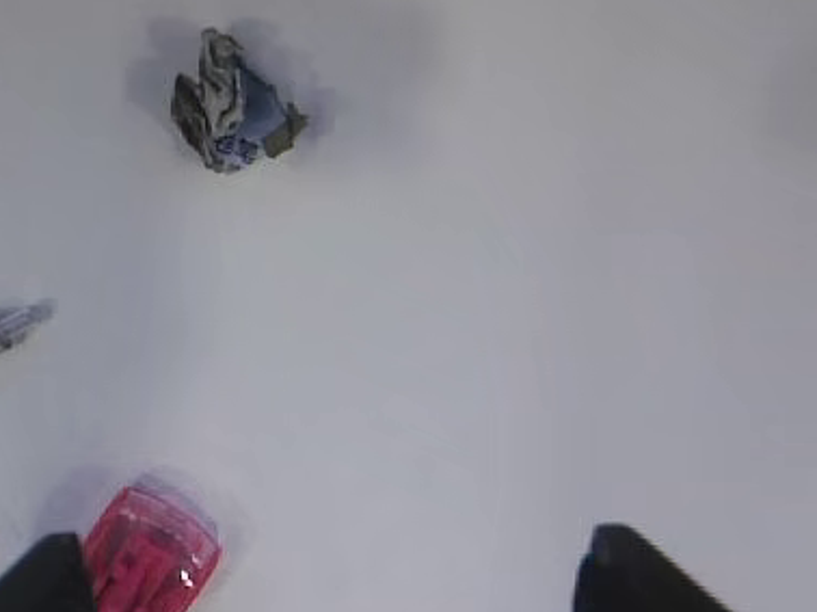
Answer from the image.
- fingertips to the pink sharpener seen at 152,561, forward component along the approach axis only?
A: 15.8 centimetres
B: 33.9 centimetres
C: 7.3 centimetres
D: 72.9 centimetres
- A
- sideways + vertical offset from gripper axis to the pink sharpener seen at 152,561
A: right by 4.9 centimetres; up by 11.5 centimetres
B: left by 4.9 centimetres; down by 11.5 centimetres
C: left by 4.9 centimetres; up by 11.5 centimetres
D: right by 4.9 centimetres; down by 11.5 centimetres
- B
